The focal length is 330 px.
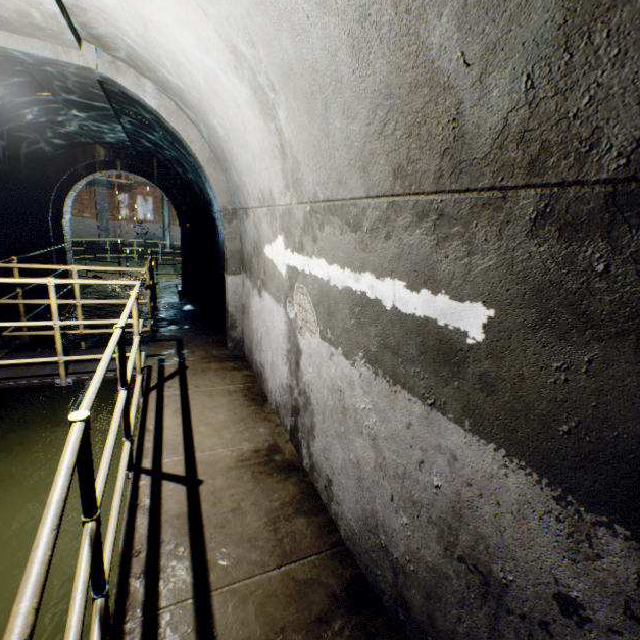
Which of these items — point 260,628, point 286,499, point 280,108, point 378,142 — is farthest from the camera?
point 286,499

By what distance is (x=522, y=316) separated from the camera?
3.49 feet

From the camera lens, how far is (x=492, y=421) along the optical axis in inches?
47.5

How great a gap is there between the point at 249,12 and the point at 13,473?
514cm

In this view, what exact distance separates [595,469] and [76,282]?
4.75m

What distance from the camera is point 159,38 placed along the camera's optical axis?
2.88 meters

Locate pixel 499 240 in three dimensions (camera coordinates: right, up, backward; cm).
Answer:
(60, 26, -109)

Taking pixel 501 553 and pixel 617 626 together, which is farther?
pixel 501 553

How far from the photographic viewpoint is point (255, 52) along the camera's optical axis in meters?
1.99

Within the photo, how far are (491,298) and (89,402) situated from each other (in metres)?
1.71

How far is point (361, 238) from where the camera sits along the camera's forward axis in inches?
70.7

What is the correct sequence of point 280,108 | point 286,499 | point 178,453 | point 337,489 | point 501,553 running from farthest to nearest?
1. point 178,453
2. point 286,499
3. point 337,489
4. point 280,108
5. point 501,553

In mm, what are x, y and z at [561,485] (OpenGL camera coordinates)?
(755, -516, -1013)

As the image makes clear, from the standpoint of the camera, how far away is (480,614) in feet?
4.33

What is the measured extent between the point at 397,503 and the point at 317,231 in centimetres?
177

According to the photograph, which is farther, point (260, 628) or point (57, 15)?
point (57, 15)

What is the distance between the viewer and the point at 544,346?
3.33ft

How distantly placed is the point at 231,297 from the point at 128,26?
322cm

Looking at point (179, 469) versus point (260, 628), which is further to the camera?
point (179, 469)

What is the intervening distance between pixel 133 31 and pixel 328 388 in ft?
12.1

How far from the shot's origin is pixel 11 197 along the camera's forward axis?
8641 mm

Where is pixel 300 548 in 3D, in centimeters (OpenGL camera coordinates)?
(-13, -154, -219)

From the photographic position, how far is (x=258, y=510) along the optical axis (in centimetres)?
245
